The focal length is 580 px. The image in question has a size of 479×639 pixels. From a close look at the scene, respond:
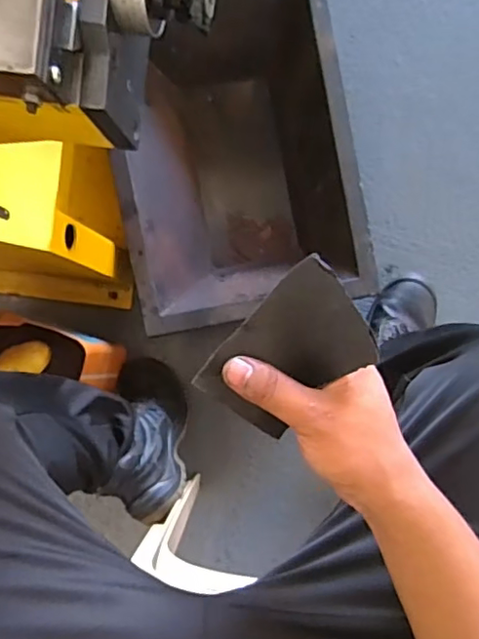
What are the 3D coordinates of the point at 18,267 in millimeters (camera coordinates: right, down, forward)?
(-352, -77, 989)

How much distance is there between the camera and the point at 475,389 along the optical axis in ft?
1.328

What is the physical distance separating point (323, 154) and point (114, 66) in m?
0.547

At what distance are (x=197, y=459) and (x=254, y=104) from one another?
59.5cm

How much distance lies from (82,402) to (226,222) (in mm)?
408

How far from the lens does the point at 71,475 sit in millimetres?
628

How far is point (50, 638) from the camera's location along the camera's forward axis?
14.88 inches

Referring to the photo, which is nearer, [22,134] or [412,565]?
[412,565]

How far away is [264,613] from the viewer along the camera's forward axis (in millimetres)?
394

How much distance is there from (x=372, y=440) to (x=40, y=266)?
2.570 ft

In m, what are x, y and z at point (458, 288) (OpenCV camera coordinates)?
(0.370, -0.052, 0.955)

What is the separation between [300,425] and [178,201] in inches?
27.30

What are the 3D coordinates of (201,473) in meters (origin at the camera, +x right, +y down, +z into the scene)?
(-0.066, 0.269, 0.986)

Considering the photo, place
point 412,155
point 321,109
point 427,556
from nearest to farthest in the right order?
point 427,556 < point 321,109 < point 412,155

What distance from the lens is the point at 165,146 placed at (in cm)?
98.4

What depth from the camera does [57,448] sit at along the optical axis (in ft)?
1.963

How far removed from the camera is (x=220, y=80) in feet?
3.243

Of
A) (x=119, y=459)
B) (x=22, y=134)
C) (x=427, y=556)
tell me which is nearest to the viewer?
(x=427, y=556)

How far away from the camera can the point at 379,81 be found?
0.981 metres

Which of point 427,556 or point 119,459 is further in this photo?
point 119,459

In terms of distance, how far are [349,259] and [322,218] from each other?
92 millimetres

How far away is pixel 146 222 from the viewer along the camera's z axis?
0.893 meters

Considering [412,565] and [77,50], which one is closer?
[412,565]
